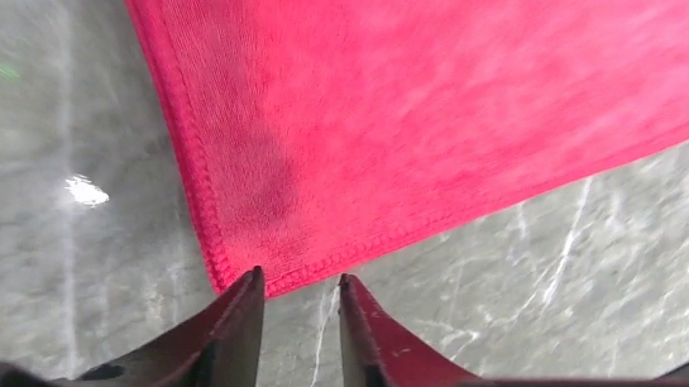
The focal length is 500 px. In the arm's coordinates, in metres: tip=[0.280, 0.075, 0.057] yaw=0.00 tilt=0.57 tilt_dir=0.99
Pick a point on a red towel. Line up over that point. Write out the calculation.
Red towel: at (377, 81)
Where the gripper would land: (265, 224)
Offset right in the picture ≈ 0.043 m
Offset up in the picture ≈ 0.052 m
Picture right, in the arm's axes = (cos(yaw), sin(yaw)) = (cos(0.00), sin(0.00)) = (1.000, 0.000)
Picture up, in the arm's axes = (-sin(yaw), cos(yaw)) = (0.000, 1.000)
Move = offset right * picture right + offset up * picture up = 0.043 * (1.000, 0.000) + 0.052 * (0.000, 1.000) = (0.043, 0.052) m
New position = tip + move = (0.280, 0.075) + (0.043, 0.052) = (0.323, 0.127) m
Length of the move = sqrt(0.043^2 + 0.052^2) = 0.067 m
Already lined up (within 0.02 m)? 0.067 >= 0.02, so no
